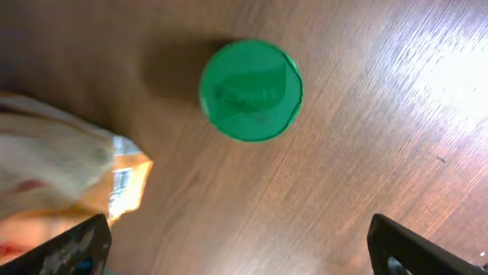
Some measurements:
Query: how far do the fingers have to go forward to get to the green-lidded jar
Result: 3.3 in
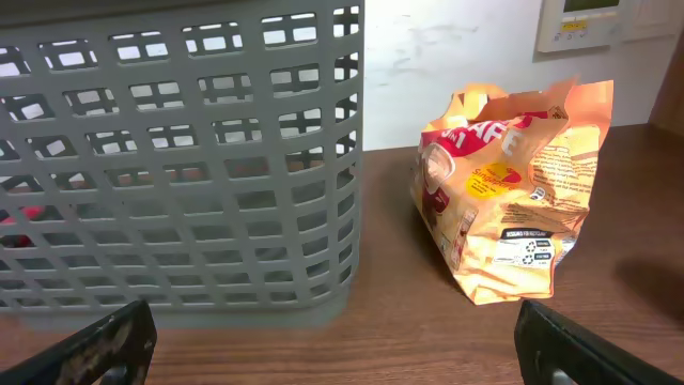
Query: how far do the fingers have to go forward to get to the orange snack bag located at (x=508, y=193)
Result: 6.9 in
